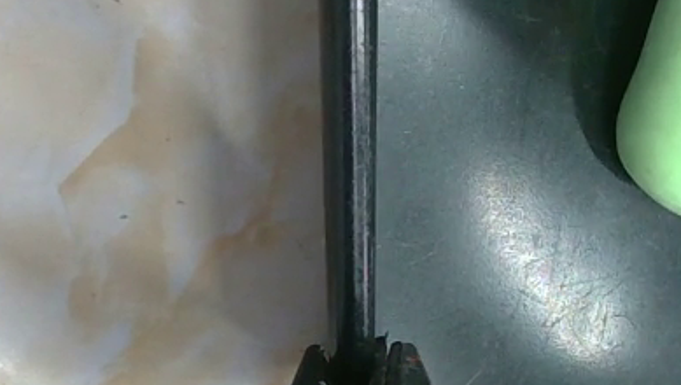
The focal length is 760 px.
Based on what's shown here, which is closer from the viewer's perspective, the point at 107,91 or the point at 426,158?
the point at 107,91

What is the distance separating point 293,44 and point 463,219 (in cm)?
5.2

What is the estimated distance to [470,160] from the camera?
150 millimetres

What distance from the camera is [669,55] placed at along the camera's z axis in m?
0.146

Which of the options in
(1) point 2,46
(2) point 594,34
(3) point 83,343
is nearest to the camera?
(1) point 2,46

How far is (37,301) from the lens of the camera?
12.5 cm

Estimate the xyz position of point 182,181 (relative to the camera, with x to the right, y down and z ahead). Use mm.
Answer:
(-26, -2, 128)

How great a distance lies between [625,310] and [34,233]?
5.60 inches

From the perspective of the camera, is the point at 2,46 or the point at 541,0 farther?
the point at 541,0

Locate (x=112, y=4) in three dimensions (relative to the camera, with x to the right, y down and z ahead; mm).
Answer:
(-33, -27, 113)

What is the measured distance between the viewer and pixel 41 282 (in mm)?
124

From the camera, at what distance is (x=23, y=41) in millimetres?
110

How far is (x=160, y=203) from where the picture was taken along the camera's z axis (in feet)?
0.418

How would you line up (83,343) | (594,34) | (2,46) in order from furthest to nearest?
(594,34) > (83,343) > (2,46)

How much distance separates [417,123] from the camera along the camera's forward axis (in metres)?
0.142

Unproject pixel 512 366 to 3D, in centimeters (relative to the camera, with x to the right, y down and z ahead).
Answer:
(4.2, 4.2, 17.9)

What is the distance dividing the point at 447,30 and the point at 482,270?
53mm

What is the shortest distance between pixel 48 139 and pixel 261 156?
3.4cm

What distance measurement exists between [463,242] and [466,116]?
27 millimetres

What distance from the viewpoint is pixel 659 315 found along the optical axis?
0.197 metres

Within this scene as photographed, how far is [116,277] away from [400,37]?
0.064m

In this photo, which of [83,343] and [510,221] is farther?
[510,221]

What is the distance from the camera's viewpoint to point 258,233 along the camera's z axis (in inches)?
5.40
